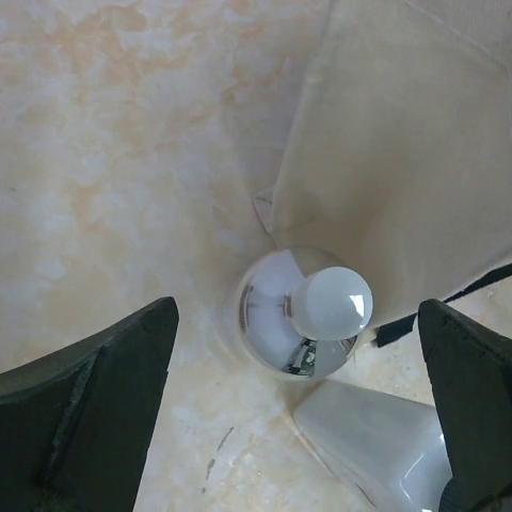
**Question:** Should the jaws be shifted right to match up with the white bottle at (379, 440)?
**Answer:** yes

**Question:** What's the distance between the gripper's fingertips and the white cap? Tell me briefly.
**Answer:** Roughly 0.024 meters.

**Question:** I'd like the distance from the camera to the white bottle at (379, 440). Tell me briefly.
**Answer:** 0.193 meters from the camera.

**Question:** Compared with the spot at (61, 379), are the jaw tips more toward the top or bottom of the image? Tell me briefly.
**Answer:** The jaw tips are closer to the top edge than the spot at (61, 379).

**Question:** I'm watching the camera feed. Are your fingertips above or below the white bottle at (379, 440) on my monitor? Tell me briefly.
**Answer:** The fingertips appear above the white bottle at (379, 440) in the photo.

